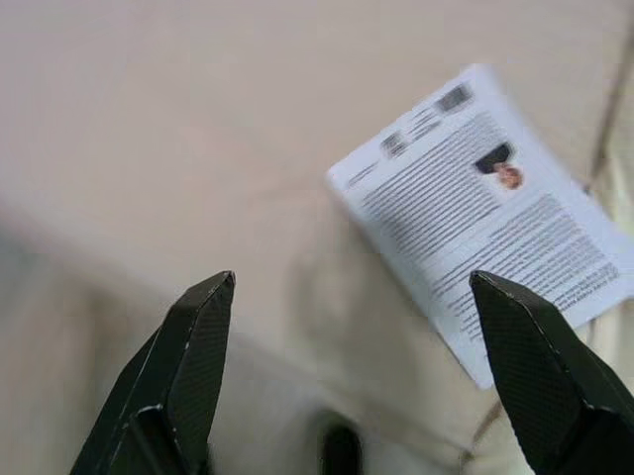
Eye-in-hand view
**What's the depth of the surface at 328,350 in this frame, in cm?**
22.9

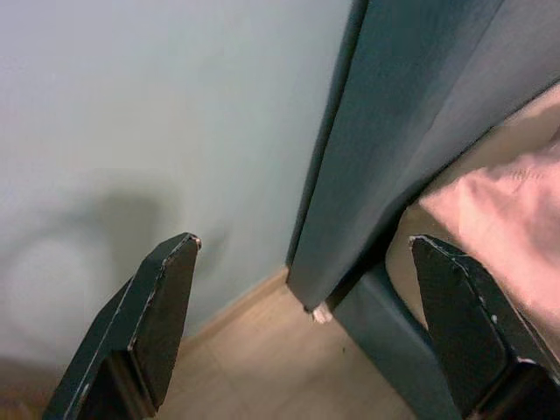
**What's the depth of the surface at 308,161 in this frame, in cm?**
42.8

